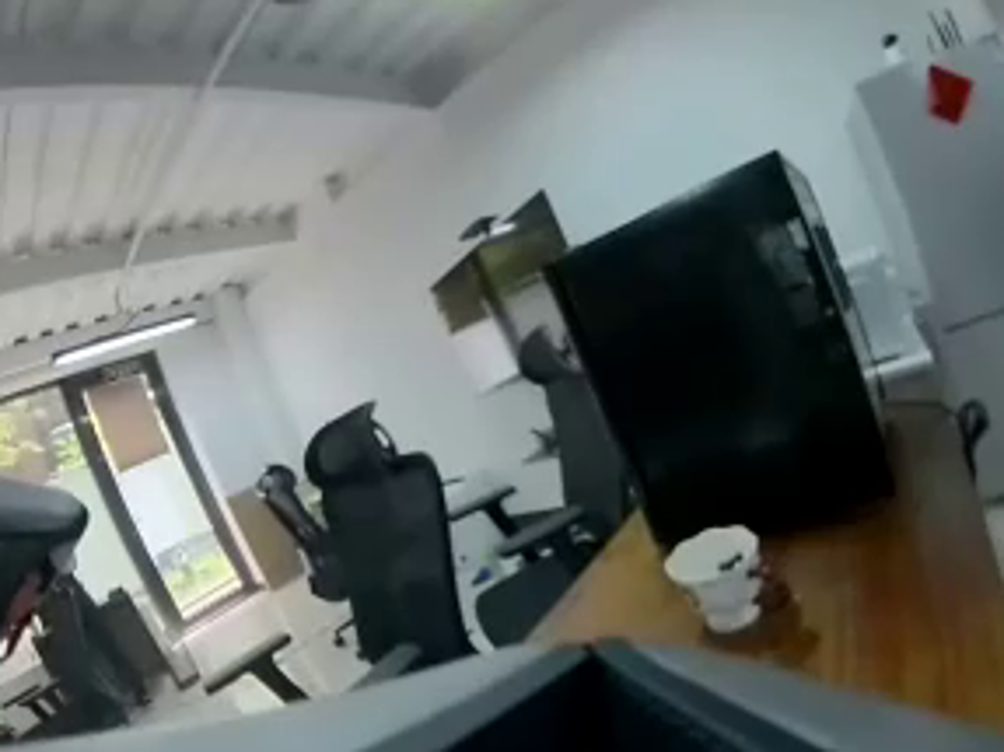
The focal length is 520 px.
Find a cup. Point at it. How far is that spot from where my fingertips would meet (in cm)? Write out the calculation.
Where the fingertips would meet: at (549, 638), depth ≈ 10.7 cm
Cup: at (722, 564), depth ≈ 54.8 cm
Ahead = object depth − fingertip depth = 54.8 − 10.7 = 44.1 cm
Right of the fingertips ≈ 16.0 cm
Down from the fingertips ≈ 13.6 cm
Straight-line distance = √(ahead² + right² + down²) = √(44.1² + 16.0² + 13.6²) = 48.8 cm
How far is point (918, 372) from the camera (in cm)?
107.8
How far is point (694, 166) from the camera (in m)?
2.224
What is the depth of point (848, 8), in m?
1.712
